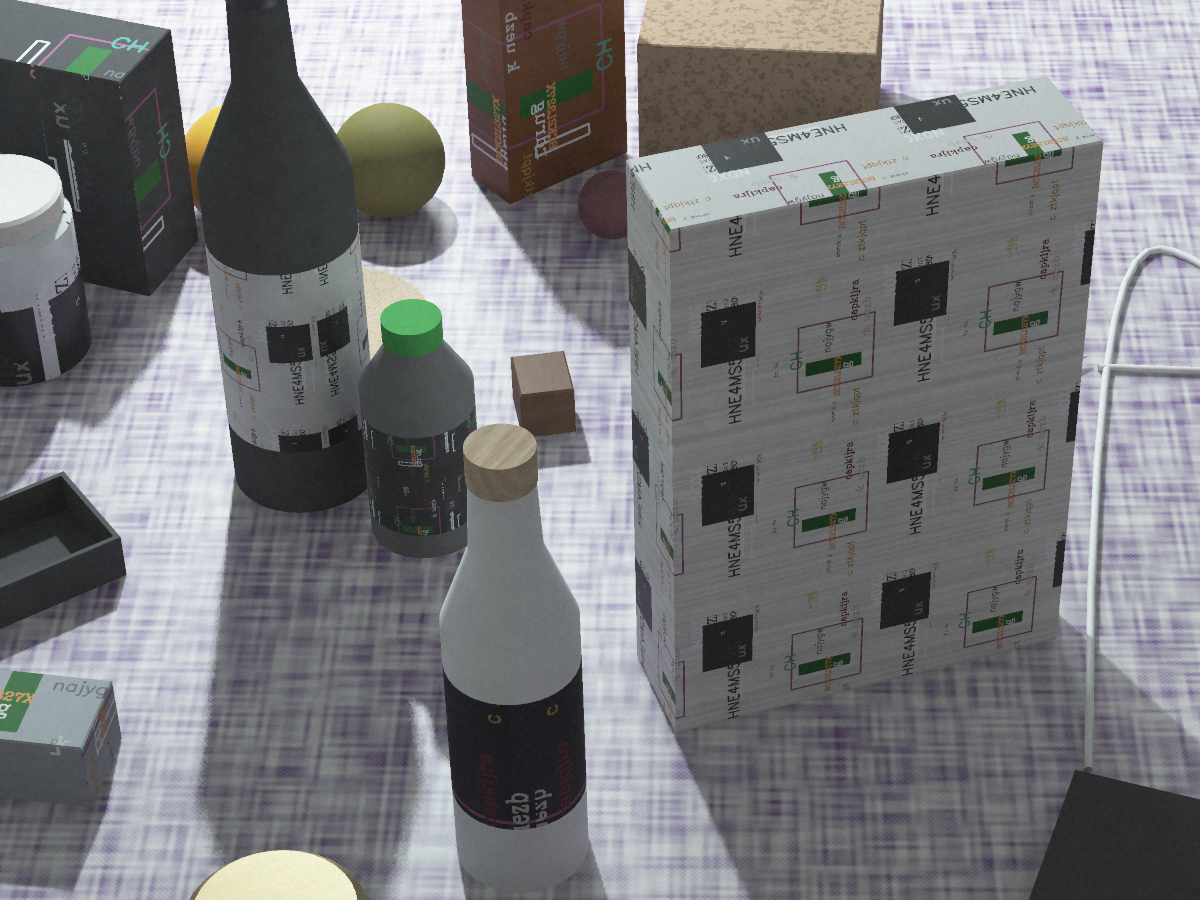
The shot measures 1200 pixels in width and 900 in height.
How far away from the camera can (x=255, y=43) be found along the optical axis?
1408mm

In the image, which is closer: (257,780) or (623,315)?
(257,780)

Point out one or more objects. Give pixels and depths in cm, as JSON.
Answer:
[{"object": "ball", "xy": [605, 205], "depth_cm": 171.6}, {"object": "box", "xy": [856, 394], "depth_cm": 133.0}]

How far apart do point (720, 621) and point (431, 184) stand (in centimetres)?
44.7

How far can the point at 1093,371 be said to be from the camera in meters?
1.63

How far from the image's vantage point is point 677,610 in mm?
1375

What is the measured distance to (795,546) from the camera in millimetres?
1374

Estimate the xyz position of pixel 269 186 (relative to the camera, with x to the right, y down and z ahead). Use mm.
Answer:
(-157, -126, 1437)

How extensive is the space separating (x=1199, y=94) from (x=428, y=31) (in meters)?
0.49

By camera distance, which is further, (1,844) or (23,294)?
(23,294)

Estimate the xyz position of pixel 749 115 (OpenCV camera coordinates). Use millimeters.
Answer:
(87, -196, 1763)

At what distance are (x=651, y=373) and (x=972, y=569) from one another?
7.96 inches

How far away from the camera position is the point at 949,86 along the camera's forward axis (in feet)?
6.11

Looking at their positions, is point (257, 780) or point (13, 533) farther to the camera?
point (13, 533)

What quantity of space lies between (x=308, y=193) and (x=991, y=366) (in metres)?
0.34

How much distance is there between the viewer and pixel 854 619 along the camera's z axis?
1.41 metres

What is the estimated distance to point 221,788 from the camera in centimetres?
140.2

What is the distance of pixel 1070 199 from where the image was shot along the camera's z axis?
1301mm
